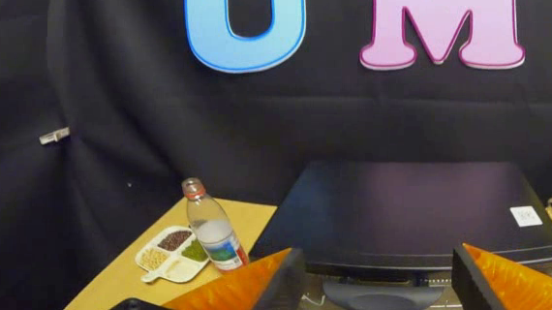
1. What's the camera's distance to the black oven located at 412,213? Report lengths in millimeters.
326 millimeters.
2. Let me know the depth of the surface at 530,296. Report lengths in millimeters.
74 millimeters.
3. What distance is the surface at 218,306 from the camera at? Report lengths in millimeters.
106 millimeters.
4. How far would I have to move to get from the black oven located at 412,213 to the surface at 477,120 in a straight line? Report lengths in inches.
16.1 inches.
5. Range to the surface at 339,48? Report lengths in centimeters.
60.4 centimeters.
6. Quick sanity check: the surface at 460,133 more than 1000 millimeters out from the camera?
Nope.
